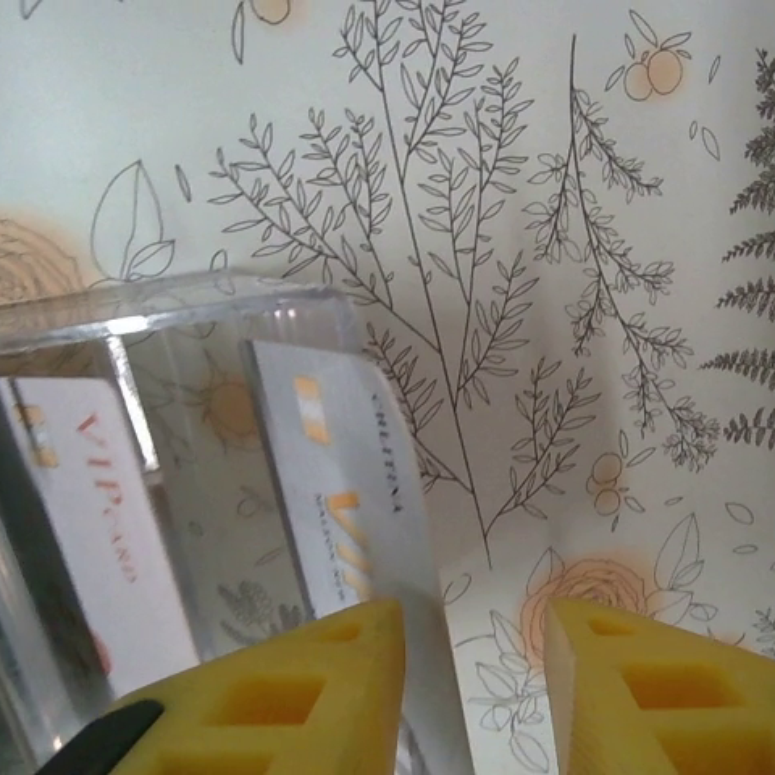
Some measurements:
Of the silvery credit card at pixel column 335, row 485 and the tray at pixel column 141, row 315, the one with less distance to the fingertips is the silvery credit card.
